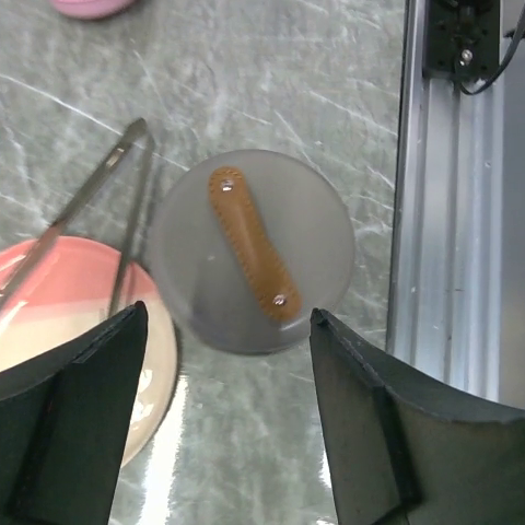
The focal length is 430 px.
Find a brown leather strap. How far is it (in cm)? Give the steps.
Location: (264, 268)
Edge pixels: (217, 170), (288, 319)
Size in the image = √((288 - 217)² + (319 - 170)²) = 165 px
Actual size ≈ 8.3 cm
Depth = focal length × actual size / size in the image = 430 × 8.3 / 165 = 21.6 cm
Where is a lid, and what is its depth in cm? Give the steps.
Location: (252, 246)
Edge pixels: (181, 324), (320, 175)
Size in the image = √((320 - 181)² + (324 - 175)²) = 204 px
Actual size ≈ 10.4 cm
Depth = focal length × actual size / size in the image = 430 × 10.4 / 204 = 21.9 cm
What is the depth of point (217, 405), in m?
0.353
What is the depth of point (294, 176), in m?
0.220
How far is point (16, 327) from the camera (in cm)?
36.1
